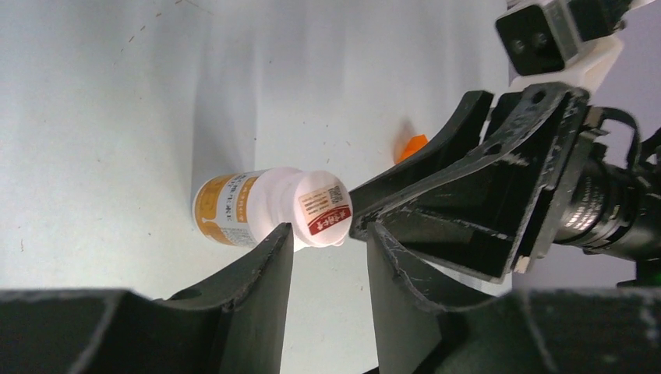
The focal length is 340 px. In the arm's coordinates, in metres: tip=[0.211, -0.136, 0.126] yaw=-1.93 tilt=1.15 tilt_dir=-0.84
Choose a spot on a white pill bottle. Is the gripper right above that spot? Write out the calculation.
White pill bottle: at (244, 202)
Spot straight below the gripper: (305, 229)
Offset right in the image ≈ -0.009 m
Offset up in the image ≈ 0.014 m
Image right, in the arm's axes = (cos(yaw), sin(yaw)) = (cos(-1.93), sin(-1.93)) = (-0.352, -0.936)
Image up, in the arm's axes = (-sin(yaw), cos(yaw)) = (0.936, -0.352)
Move = offset right * image right + offset up * image up = -0.009 * (-0.352, -0.936) + 0.014 * (0.936, -0.352) = (0.016, 0.003) m
New position = tip + move = (0.211, -0.136) + (0.016, 0.003) = (0.227, -0.133) m
Distance to move = sqrt(0.016^2 + 0.003^2) = 0.016 m
Lined up (within 0.02 m)? 0.016 < 0.02, so yes
